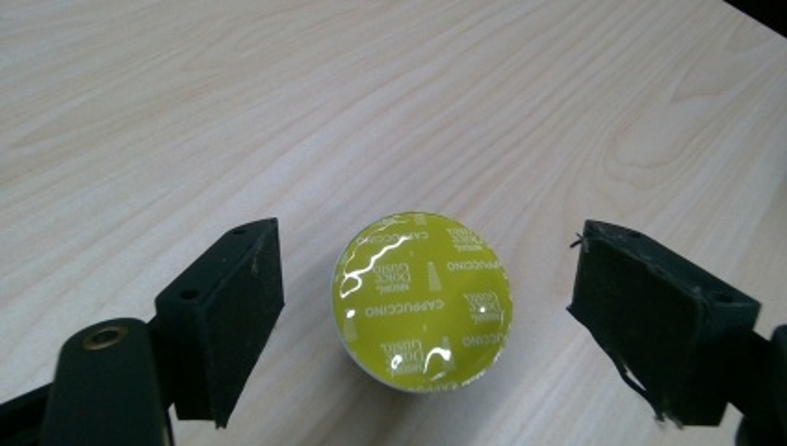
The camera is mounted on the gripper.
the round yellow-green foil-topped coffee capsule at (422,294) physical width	5.2 cm
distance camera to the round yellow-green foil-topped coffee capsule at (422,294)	11.4 cm
